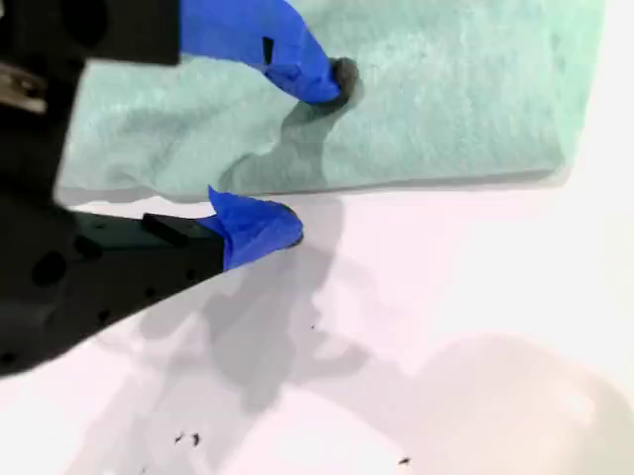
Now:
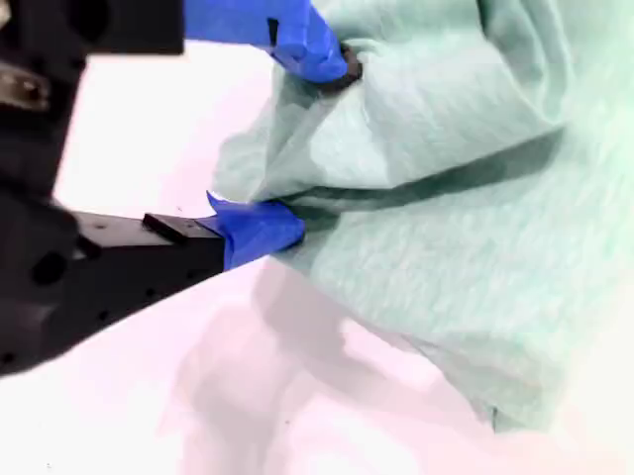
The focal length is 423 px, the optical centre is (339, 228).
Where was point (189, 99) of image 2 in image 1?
out of view
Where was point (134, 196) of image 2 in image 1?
out of view
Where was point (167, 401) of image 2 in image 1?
out of view
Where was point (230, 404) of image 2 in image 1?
out of view
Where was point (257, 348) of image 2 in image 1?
out of view
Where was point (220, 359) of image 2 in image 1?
out of view
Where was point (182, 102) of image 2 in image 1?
out of view
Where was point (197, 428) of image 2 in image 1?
out of view
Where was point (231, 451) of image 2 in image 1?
out of view
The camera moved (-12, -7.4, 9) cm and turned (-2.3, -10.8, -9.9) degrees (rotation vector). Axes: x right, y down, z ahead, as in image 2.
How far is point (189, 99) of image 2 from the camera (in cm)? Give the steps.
In image 1: out of view, so can't triangulate
Depth ≈ 26.2 cm
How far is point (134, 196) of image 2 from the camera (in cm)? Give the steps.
In image 1: out of view, so can't triangulate
Depth ≈ 27.4 cm
